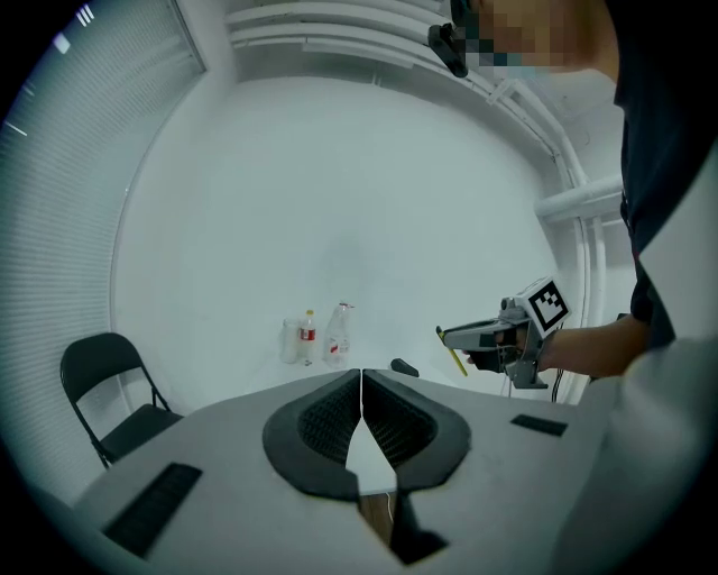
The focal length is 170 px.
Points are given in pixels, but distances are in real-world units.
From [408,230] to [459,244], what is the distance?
1.144ft

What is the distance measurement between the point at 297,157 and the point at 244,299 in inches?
31.56

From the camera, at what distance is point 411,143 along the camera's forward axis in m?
0.89

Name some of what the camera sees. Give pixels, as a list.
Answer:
- knife (456, 357)

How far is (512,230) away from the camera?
1.04m

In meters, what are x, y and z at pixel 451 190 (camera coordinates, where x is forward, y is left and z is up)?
(0.932, -0.589, 0.622)

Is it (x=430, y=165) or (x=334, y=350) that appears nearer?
(x=334, y=350)

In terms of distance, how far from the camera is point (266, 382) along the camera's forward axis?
51.8cm

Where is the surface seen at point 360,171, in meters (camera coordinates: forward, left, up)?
(0.829, -0.001, 0.636)

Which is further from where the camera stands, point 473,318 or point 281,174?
point 473,318

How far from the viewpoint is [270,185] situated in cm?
74.5

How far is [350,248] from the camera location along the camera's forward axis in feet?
2.66

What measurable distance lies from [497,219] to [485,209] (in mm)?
143

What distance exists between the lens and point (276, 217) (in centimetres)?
74.9

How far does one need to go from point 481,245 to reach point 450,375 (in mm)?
865

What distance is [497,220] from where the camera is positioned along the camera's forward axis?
1009mm

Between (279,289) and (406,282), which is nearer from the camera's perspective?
(279,289)

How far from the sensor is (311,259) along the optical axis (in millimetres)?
775
